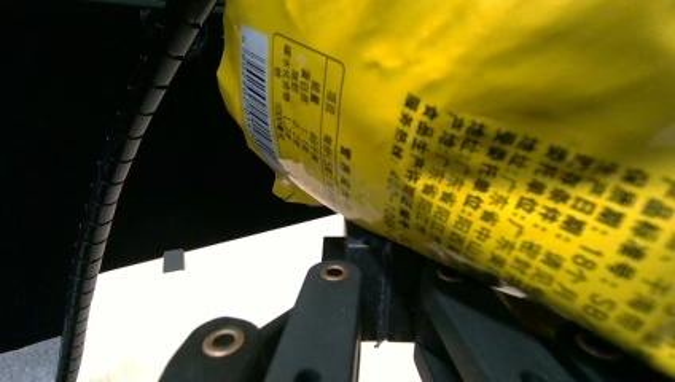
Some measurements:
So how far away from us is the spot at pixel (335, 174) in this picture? approximately 0.071 m
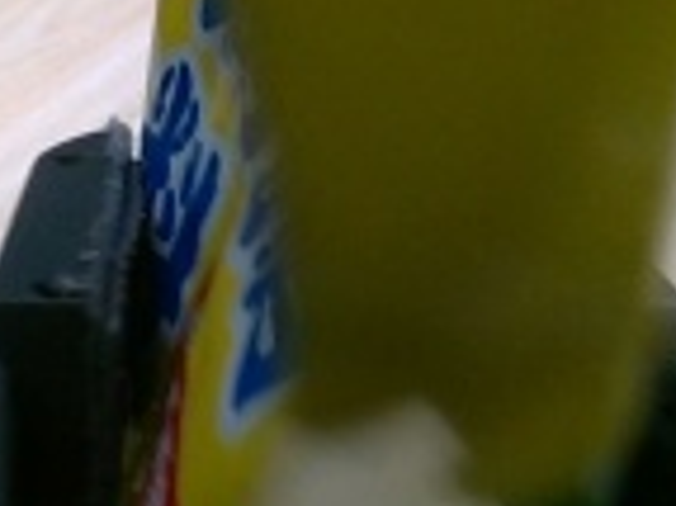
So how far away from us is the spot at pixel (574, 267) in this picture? approximately 0.064 m
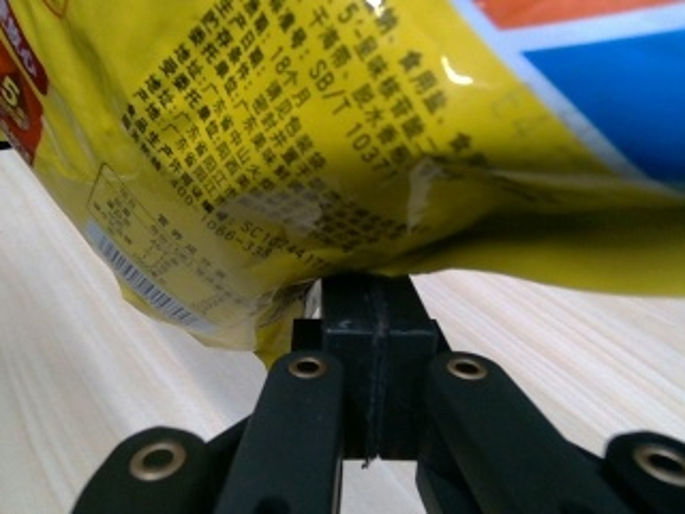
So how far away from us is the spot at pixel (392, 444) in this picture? approximately 0.081 m
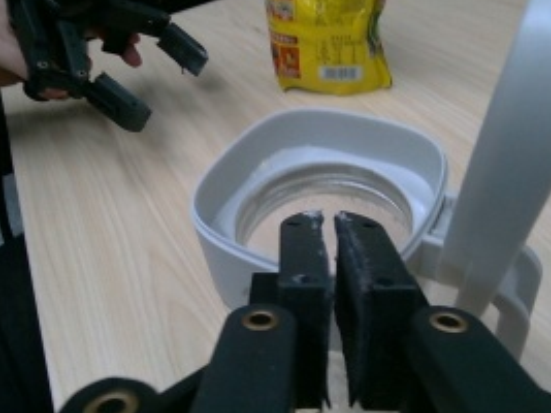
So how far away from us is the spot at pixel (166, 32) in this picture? approximately 0.361 m
